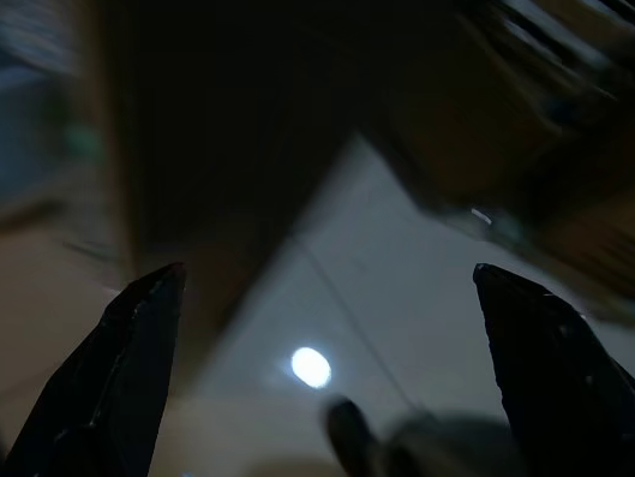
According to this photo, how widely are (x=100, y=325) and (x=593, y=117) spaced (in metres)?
0.903

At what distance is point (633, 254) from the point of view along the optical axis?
82.4cm

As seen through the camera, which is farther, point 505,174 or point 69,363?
point 505,174

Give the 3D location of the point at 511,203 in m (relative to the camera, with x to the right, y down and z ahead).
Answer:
(0.356, -0.064, 0.893)

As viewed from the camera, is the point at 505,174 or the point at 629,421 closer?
the point at 629,421

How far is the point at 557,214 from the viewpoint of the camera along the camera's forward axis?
84.5cm

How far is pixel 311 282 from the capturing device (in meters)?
0.728

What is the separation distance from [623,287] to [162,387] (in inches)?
37.69

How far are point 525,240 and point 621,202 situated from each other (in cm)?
15.8

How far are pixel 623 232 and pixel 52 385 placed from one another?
92.0 centimetres

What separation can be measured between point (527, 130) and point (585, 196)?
15.0 cm

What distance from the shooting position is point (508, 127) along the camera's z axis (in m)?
0.795

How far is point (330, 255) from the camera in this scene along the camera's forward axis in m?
0.751

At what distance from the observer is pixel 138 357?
7.9 centimetres

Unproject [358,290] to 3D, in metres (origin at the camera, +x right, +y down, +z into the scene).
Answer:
(0.061, 0.079, 0.737)

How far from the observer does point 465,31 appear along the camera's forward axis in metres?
0.757

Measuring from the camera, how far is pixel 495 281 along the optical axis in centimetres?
10.6

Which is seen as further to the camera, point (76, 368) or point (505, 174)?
point (505, 174)

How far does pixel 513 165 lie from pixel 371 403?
46.2cm

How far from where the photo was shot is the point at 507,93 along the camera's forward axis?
0.778m

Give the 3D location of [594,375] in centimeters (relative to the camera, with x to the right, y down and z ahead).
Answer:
(4.3, 2.1, 7.6)
